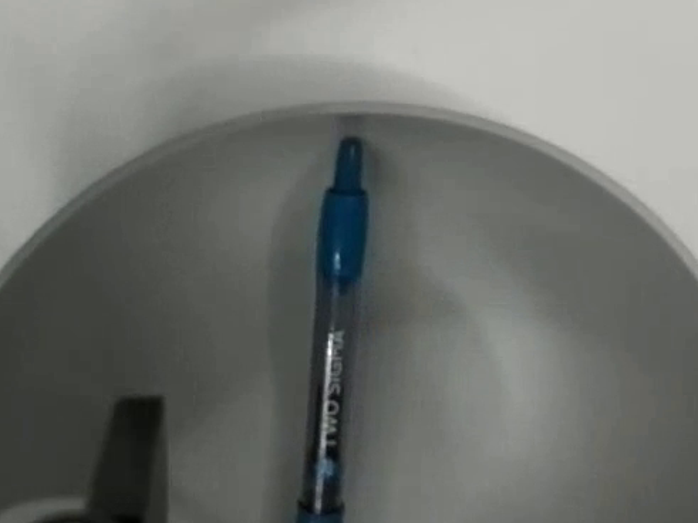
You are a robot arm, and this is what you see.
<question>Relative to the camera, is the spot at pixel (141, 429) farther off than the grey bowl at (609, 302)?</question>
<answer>no</answer>
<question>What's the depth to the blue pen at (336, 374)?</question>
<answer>roughly 24.4 centimeters</answer>
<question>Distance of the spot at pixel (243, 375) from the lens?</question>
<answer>roughly 26.1 centimeters</answer>
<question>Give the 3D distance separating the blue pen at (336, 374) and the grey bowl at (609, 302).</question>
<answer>roughly 6.3 centimeters</answer>
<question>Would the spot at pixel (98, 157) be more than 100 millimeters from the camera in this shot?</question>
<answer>yes</answer>
